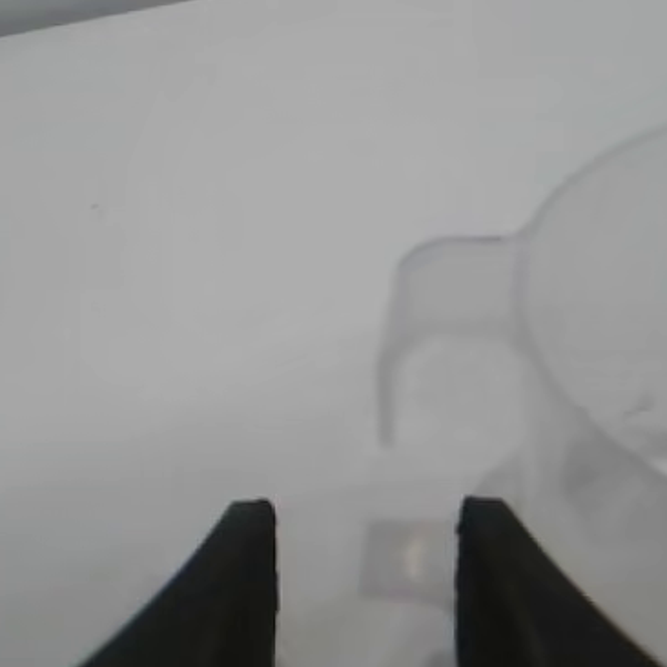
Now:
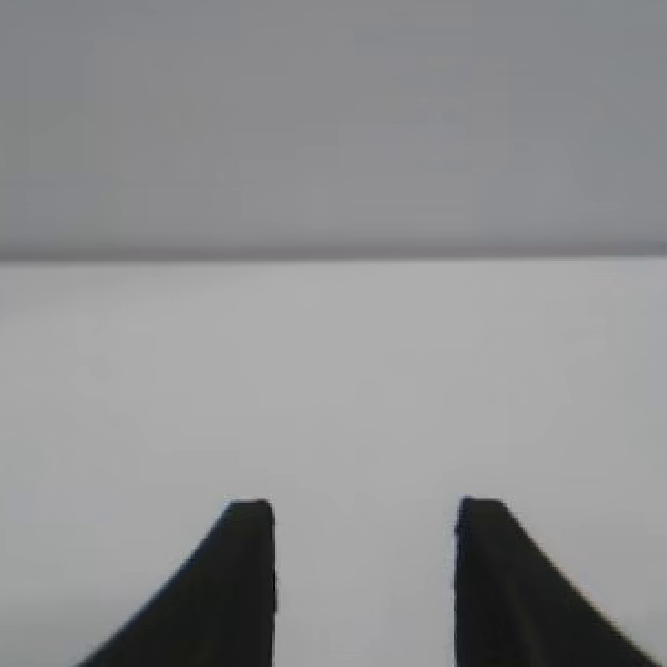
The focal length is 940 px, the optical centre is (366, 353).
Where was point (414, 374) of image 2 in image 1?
[176, 101]
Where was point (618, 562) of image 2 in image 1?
[397, 254]
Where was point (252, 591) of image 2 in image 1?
on the gripper
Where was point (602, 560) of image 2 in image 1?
[377, 256]
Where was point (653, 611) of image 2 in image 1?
[432, 299]
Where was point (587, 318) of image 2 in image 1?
[396, 4]
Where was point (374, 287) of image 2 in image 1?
[141, 18]
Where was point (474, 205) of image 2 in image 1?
out of view
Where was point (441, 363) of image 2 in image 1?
[212, 84]
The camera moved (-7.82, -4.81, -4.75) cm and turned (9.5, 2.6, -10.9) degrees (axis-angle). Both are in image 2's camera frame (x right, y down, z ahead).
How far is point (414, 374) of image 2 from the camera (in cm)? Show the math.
In image 1: (176, 101)
Lens distortion: small
With the camera's turn undone = (176, 101) rotated by (-9.5, -2.6, 10.9) degrees = (174, 226)
Disparity in x = 174 − 414 = -240 px
Pixels from centre = 174 − 366 = -192 px
Depth = (focal length × move right − pixels from centre × move ahead) / disparity = (940 × (-7.82) − (-192) × (-4.75)) / (-240) = (-7350.8 − 912) / (-240) = -8262.8 / (-240) = 34.4 cm
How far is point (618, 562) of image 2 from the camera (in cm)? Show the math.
In image 1: (397, 254)
Lens distortion: small
With the camera's turn undone = (397, 254) rotated by (-9.5, -2.6, 10.9) degrees = (358, 413)
Disparity in x = 358 − 618 = -260 px
Pixels from centre = 358 − 366 = -8 px
Depth = (focal length × move right − pixels from centre × move ahead) / disparity = (940 × (-7.82) − (-8) × (-4.75)) / (-260) = (-7350.8 − 38) / (-260) = -7388.8 / (-260) = 28.4 cm
